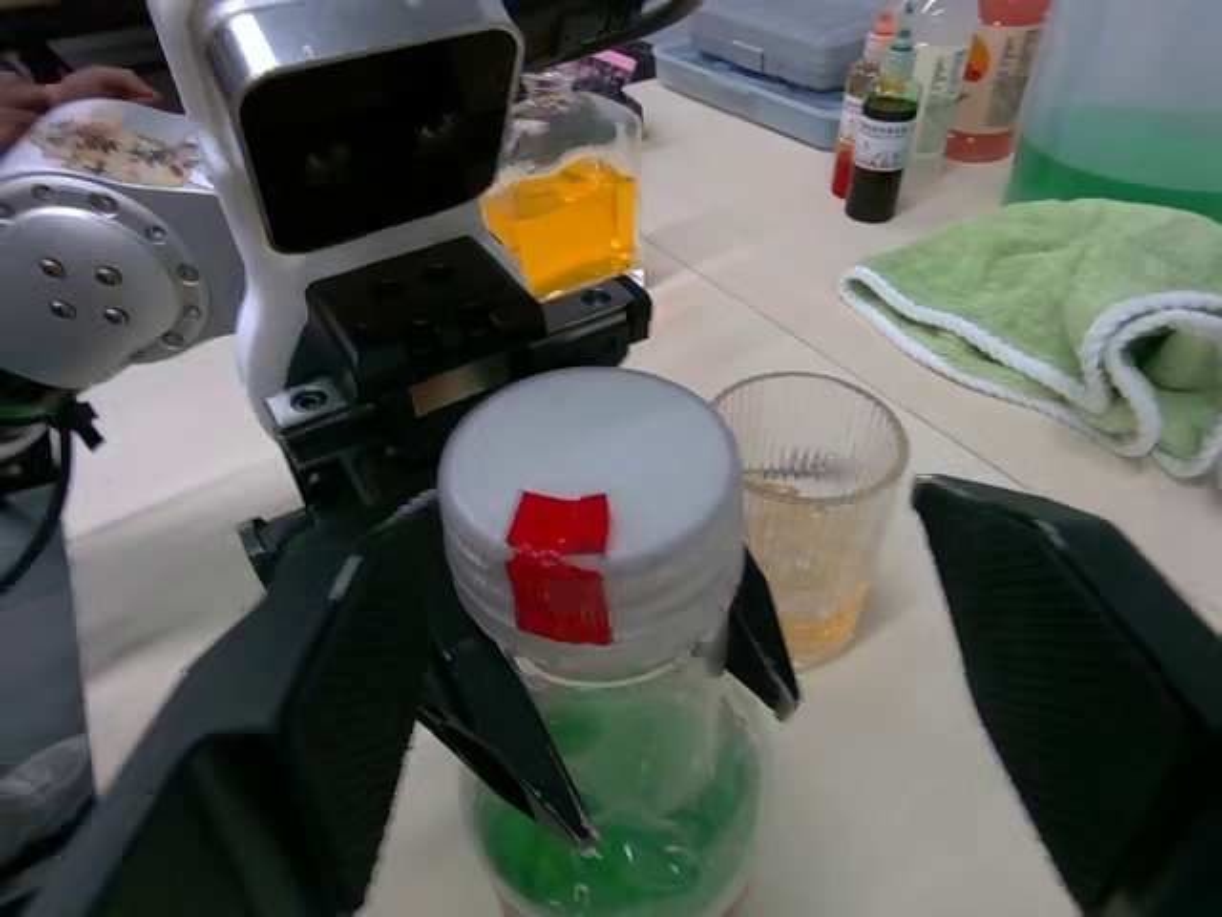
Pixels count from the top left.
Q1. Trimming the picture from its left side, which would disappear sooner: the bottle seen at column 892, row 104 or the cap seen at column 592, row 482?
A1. The cap.

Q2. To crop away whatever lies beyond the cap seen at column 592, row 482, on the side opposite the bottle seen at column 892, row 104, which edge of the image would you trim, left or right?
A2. Left.

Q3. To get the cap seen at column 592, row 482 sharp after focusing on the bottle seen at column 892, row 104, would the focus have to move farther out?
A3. No.

